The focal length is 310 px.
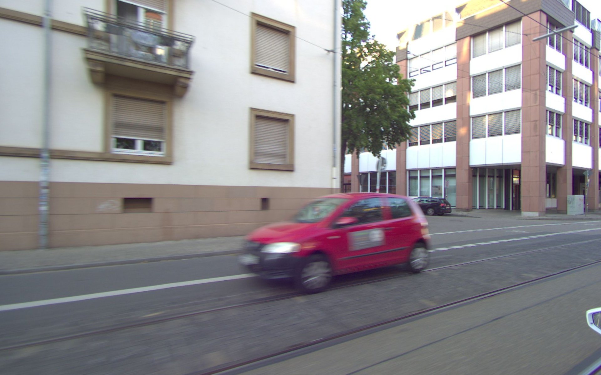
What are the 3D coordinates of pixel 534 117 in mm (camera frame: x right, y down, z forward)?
(17106, -5094, 22736)

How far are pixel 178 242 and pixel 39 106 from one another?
4.77 m

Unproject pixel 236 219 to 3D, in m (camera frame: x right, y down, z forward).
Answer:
(-2.25, 0.96, 10.48)

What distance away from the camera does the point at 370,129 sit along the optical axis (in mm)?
17475

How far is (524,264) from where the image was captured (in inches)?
258

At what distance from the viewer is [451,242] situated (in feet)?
31.7

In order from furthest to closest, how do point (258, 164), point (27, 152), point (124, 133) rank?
point (258, 164) → point (124, 133) → point (27, 152)

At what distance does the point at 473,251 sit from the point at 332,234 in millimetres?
4952

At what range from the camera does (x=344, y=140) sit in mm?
20025

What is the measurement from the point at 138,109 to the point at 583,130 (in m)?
36.6

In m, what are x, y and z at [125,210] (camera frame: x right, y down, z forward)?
(-5.06, 0.57, 8.78)

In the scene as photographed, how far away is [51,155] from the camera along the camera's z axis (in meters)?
7.86

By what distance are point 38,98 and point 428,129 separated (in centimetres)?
2861

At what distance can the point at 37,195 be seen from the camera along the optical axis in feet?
25.5

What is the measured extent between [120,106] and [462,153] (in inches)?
1023

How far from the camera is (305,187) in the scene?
38.9 ft

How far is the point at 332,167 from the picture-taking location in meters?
12.4

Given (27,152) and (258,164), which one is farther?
(258,164)

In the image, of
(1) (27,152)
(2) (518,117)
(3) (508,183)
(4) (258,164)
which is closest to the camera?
(1) (27,152)

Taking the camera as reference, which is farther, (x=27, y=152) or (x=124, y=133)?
(x=124, y=133)

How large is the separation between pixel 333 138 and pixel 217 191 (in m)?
5.09

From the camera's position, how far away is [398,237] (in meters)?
5.74

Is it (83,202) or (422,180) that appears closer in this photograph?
(83,202)
